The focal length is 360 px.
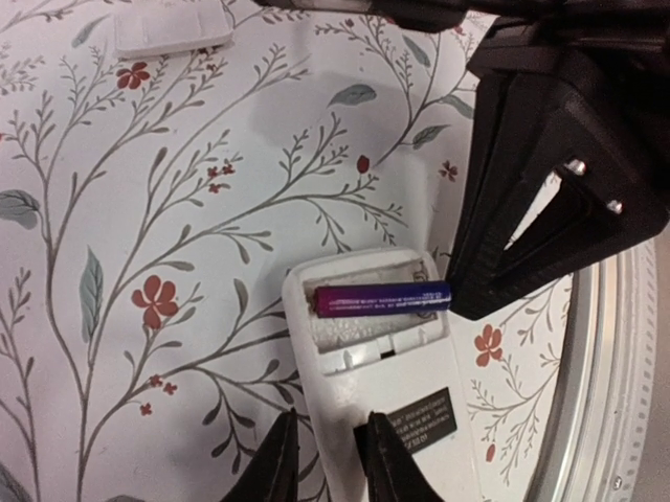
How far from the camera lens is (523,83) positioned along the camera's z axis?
0.076 meters

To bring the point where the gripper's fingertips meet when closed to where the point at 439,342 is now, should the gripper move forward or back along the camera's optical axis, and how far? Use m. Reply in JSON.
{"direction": "forward", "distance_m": 0.018}

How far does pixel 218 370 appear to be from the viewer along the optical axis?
0.102m

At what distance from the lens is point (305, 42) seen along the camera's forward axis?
0.484 feet

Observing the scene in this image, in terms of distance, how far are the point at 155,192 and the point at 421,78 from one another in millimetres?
139

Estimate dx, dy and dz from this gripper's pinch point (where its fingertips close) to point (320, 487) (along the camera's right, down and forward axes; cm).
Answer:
(-0.4, 3.0, 0.8)

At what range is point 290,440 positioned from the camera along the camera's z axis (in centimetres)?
7.9

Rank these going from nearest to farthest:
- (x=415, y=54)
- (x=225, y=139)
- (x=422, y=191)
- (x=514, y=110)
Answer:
1. (x=514, y=110)
2. (x=225, y=139)
3. (x=422, y=191)
4. (x=415, y=54)

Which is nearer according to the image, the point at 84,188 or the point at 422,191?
the point at 84,188

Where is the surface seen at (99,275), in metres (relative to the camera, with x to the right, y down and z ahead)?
(-0.072, 0.009, 0.095)

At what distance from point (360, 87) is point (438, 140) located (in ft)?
0.145

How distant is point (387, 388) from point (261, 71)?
12.9cm

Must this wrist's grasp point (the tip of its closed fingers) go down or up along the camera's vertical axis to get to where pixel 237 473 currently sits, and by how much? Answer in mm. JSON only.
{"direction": "down", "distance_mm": 20}

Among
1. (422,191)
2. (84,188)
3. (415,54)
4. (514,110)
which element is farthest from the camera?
(415,54)

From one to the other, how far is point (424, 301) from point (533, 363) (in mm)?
89

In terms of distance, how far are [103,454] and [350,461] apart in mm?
76

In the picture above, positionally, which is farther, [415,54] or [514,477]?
[415,54]

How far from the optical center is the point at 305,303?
0.104 meters

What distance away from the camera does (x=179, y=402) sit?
9.5 cm

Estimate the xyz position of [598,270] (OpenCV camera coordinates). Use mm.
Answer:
(174, 16, 189)

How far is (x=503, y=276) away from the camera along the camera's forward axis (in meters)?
0.110

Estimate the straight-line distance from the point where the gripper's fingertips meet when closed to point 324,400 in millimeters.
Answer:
9

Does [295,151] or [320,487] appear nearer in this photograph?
[320,487]

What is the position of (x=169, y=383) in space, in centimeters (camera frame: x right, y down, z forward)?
(-4.9, 4.2, 9.5)

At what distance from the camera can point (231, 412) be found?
10.0cm

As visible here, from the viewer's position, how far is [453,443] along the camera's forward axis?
4.08 inches

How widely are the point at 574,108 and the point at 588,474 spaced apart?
8.53 inches
